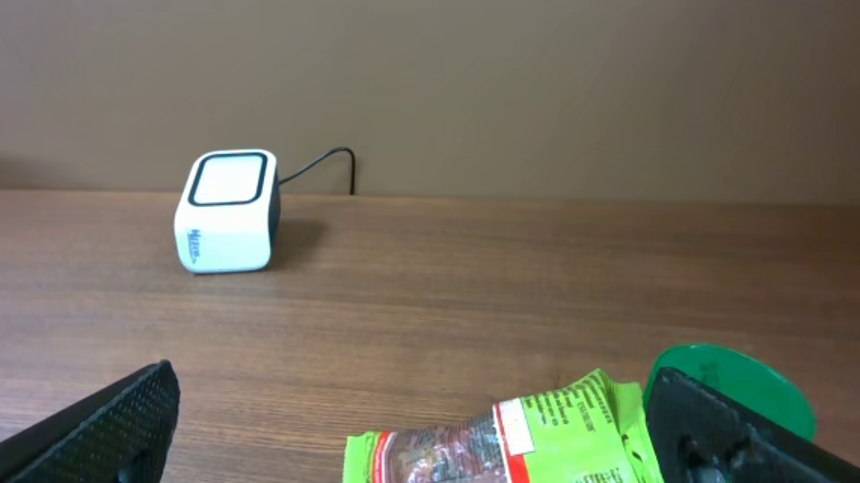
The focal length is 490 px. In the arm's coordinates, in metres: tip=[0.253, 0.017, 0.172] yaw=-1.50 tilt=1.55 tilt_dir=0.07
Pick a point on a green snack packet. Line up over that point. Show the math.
Green snack packet: at (560, 436)
Spot straight below the gripper: below the image
Offset right in the image ≈ 0.068 m
Offset up in the image ≈ 0.091 m
Image right, in the arm's axes = (cos(yaw), sin(yaw)) = (cos(-1.50), sin(-1.50)) = (0.071, -0.997)
Image up, in the arm's axes = (-sin(yaw), cos(yaw)) = (0.997, 0.071)
Move = offset right × image right + offset up × image up = 0.068 × (0.071, -0.997) + 0.091 × (0.997, 0.071) = (0.096, -0.061) m
New position = tip + move = (0.253, 0.017) + (0.096, -0.061) = (0.349, -0.044) m
Distance to move = √(0.096² + (-0.061)²) = 0.114 m
Lined up already (within 0.02 m)? 0.114 ≥ 0.02, so no
